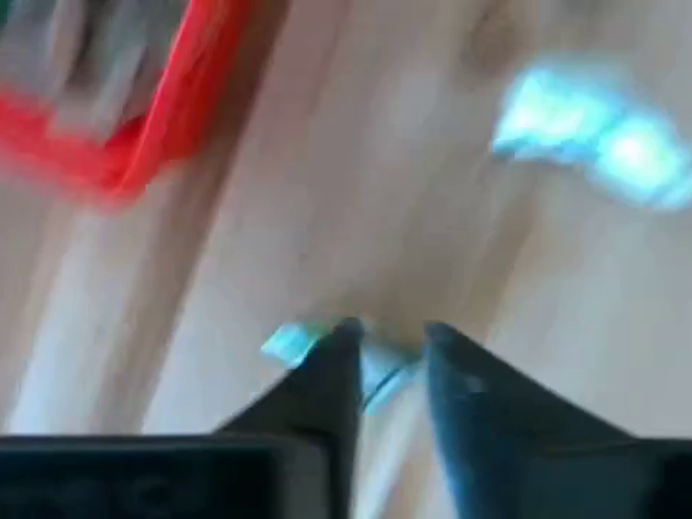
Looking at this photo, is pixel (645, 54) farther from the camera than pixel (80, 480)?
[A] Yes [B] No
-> [A]
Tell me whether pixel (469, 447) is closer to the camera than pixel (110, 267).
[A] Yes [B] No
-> [A]
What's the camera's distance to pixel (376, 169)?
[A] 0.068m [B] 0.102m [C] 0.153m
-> [C]
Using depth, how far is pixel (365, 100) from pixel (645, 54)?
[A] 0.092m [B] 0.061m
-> [A]
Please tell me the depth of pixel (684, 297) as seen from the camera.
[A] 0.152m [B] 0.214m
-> [A]
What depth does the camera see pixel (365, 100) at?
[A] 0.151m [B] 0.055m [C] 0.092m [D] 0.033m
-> [A]
